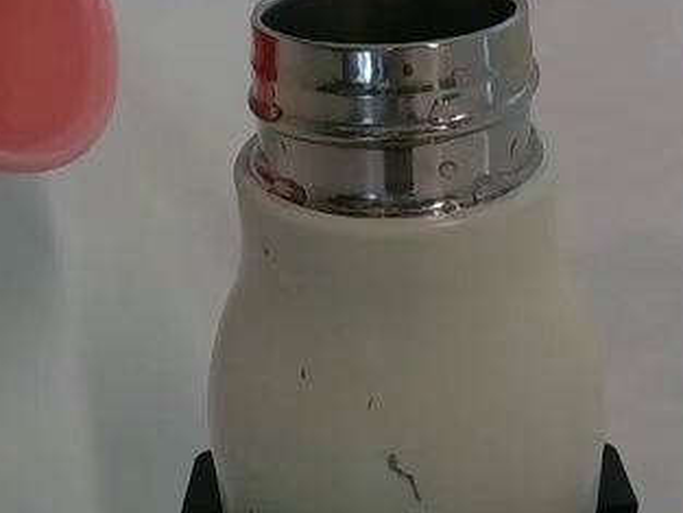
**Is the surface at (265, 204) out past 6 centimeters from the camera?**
Yes.

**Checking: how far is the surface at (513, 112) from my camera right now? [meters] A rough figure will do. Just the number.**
0.12

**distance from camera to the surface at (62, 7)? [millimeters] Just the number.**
166

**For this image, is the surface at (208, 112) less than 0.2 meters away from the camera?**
No.

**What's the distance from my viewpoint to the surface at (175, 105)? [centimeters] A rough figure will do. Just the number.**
35

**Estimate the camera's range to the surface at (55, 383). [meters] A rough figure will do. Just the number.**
0.25

